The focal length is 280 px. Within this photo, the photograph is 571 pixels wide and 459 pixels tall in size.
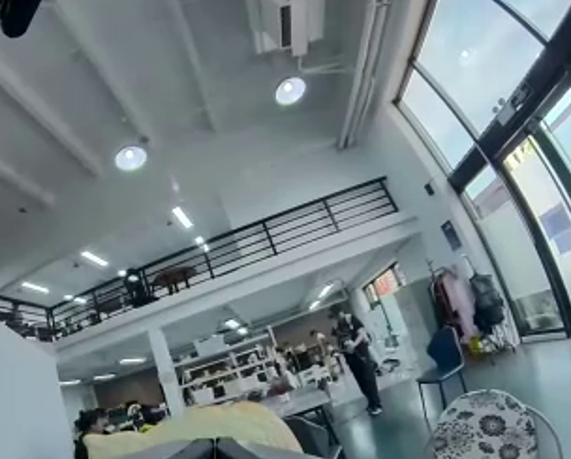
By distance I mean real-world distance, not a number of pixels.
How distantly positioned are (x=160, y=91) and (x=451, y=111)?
470.3 cm

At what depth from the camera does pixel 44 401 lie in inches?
81.95

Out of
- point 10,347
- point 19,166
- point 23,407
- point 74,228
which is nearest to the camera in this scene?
point 23,407

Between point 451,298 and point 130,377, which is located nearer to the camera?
point 451,298

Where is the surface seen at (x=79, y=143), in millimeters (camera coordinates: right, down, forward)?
(-3854, -1900, 4691)

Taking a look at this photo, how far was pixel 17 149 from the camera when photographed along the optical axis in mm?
4006

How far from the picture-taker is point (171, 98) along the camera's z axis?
5.046 m

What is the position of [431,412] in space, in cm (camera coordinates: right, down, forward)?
(169.4, 184.9, 262.7)

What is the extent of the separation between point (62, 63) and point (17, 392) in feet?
16.074

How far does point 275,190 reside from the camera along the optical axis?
19.441 feet

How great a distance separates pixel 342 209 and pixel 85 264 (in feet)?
20.276

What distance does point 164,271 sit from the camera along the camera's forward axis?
5.229 m

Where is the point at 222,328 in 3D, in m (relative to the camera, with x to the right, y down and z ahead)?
(-1.446, 2.319, 6.314)

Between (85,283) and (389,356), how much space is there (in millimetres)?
8622

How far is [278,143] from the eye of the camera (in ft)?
20.447

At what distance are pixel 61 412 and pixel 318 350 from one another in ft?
20.067

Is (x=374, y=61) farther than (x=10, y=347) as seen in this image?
Yes

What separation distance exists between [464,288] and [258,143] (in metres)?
4.670

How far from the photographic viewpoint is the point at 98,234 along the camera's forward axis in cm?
530.8

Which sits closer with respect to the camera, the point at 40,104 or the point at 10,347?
the point at 10,347

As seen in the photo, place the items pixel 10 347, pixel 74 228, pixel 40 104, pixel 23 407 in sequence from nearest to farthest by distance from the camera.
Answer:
pixel 23 407 < pixel 10 347 < pixel 40 104 < pixel 74 228

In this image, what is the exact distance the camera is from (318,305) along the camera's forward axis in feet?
25.278

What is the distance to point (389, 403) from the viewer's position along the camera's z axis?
3587 millimetres
